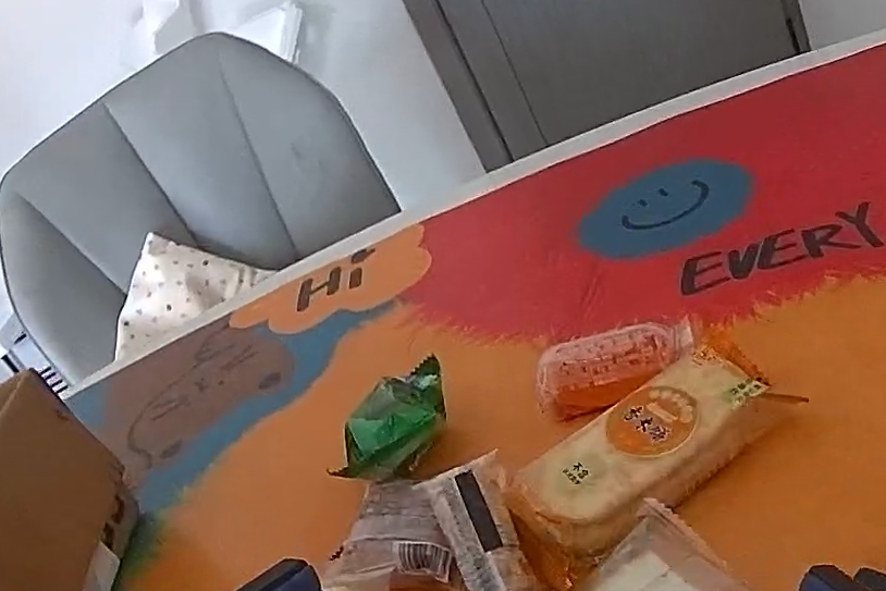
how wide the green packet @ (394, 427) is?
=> Approximately 32 mm
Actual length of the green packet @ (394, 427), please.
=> Approximately 59 mm
